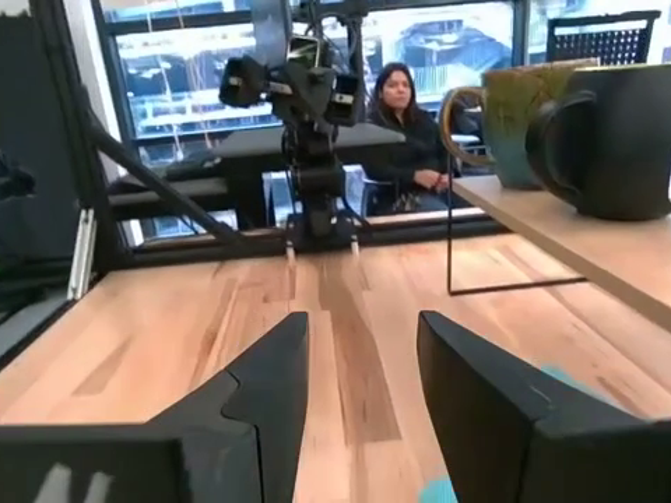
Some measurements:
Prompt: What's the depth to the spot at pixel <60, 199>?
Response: About 76.3 centimetres from the camera.

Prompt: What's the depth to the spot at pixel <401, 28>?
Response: About 347.7 centimetres from the camera.

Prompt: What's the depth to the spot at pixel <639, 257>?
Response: About 27.0 centimetres from the camera.

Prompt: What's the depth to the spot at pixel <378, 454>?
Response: About 33.7 centimetres from the camera.

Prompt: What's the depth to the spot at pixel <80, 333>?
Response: About 55.8 centimetres from the camera.

